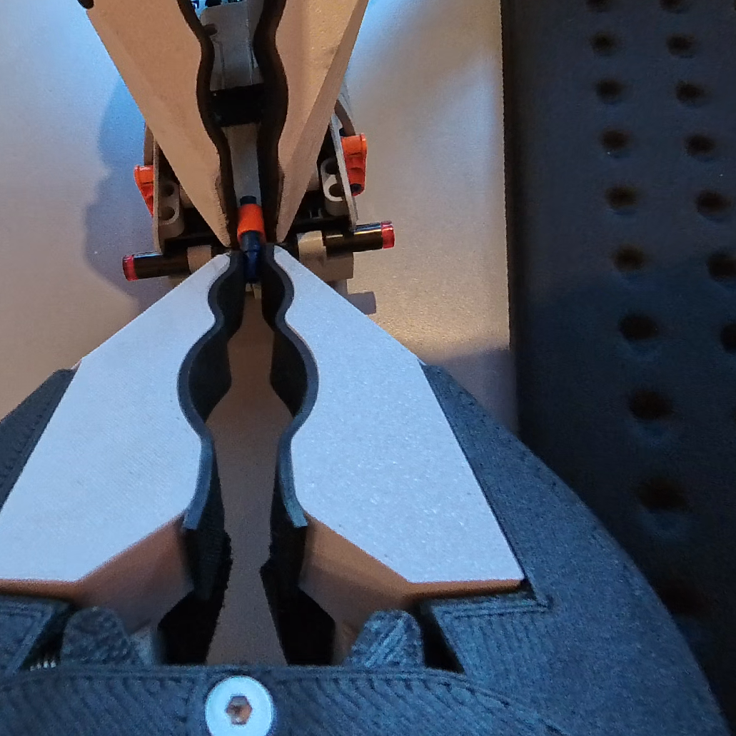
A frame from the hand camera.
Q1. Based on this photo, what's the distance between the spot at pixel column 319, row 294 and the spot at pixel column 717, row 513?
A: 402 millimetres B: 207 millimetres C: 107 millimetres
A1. C

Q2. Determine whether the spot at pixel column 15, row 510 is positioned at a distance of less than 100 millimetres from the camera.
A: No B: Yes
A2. B

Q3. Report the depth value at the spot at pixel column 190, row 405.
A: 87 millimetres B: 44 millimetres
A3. A

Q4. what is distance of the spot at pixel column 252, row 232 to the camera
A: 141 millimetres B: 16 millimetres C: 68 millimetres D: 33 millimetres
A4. A

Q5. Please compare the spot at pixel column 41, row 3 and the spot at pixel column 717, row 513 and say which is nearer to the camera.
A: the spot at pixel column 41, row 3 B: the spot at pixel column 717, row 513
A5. B

